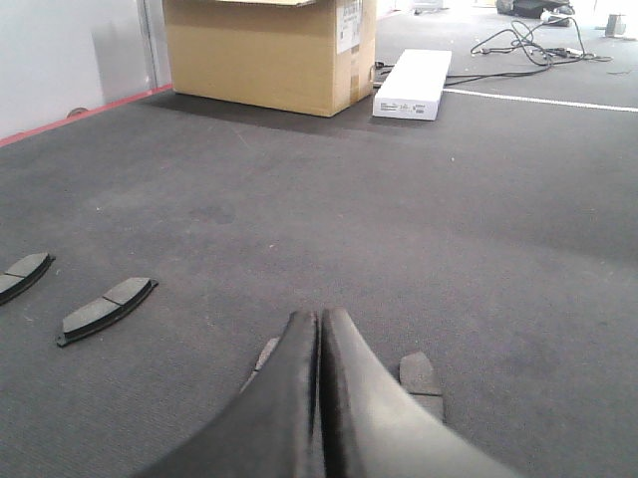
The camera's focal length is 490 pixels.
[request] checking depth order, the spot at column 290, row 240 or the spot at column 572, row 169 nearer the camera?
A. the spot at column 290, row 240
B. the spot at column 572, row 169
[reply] A
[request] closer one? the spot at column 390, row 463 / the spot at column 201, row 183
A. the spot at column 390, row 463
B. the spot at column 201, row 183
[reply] A
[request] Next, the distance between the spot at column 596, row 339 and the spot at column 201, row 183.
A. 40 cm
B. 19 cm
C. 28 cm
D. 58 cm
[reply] D
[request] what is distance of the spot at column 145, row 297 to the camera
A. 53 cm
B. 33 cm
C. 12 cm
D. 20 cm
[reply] A
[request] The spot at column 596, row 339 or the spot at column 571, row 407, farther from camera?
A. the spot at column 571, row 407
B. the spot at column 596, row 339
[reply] B
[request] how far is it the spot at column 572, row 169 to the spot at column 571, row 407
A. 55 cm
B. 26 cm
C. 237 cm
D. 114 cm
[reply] A
